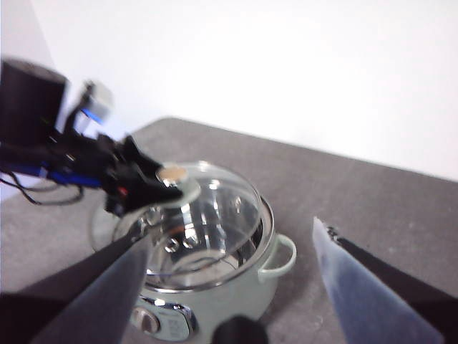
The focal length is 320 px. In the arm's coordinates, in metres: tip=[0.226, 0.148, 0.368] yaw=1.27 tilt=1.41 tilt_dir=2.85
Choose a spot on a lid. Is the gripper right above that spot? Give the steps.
Lid: at (199, 228)
Where the gripper would land: below the image
Error right in the image: about -0.068 m
Error up in the image: about 0.331 m
Image right, in the arm's axes = (cos(yaw), sin(yaw)) = (cos(1.27), sin(1.27)) = (0.296, 0.955)
Image up, in the arm's axes = (-sin(yaw), cos(yaw)) = (-0.955, 0.296)
Move = error right * image right + error up * image up = -0.068 * (0.296, 0.955) + 0.331 * (-0.955, 0.296) = (-0.336, 0.033) m
New position = tip + move = (0.226, 0.148) + (-0.336, 0.033) = (-0.110, 0.181) m
Distance to move = sqrt((-0.336)^2 + 0.033^2) = 0.338 m
Lined up (within 0.02 m)? 0.338 >= 0.02, so no
